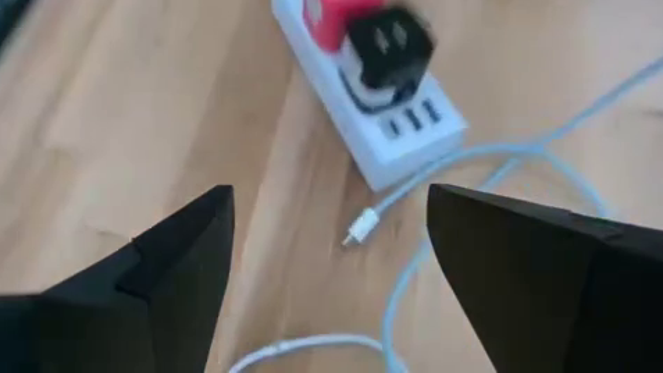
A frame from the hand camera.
1. As pictured, is the power strip seen at [399, 149] to the right or the left of the gripper fingers?
Right
2. is the black plug seen at [388, 45] on the left or right of the robot's hand in this shot?
Right
3. Which vertical direction in the frame gets the black plug seen at [388, 45] over to the power strip seen at [399, 149]?
Down
4. Can you tell me whether moving the gripper 20 cm forward would bring its fingertips beyond the black plug seen at [388, 45]?
Yep
